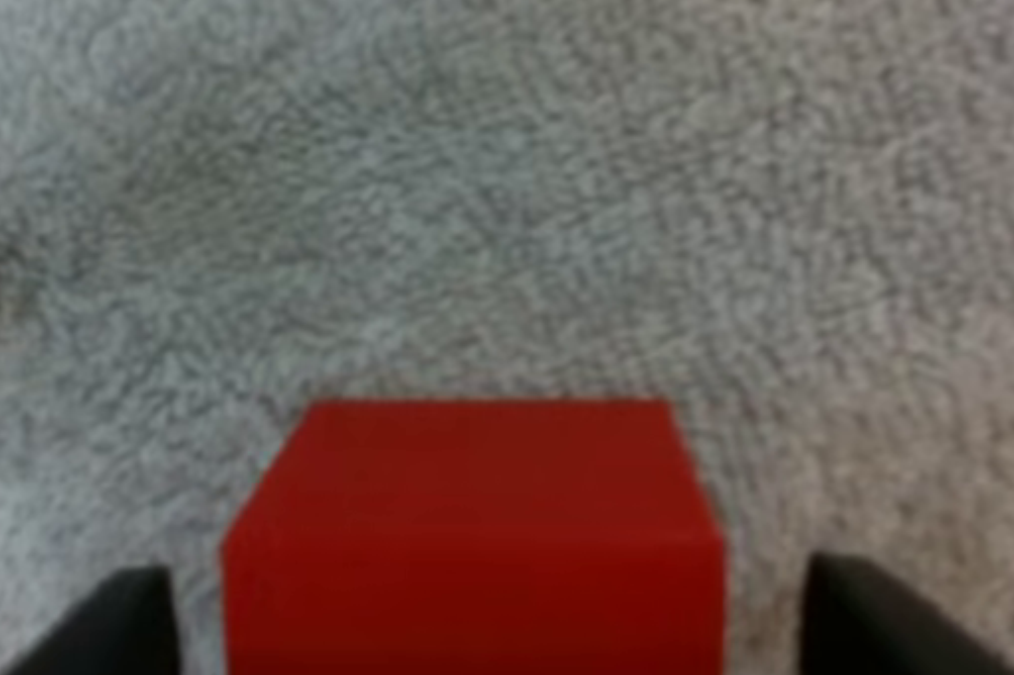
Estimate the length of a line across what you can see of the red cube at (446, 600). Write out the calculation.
True span ≈ 3.8 cm
Endpoints: (226, 600), (723, 600)
Span in pixels = 723 - 226 = 497 px
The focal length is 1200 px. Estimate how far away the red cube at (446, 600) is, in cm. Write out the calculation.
Distance = focal length × true span / span in pixels = 1200 × 3.8 / 497 = 9.2 cm
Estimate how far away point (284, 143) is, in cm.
12.5
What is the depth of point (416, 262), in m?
0.128
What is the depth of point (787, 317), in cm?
12.8
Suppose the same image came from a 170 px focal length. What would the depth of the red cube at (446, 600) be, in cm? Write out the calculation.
Distance = focal length × true span / span in pixels = 170 × 3.8 / 497 = 1.3 cm
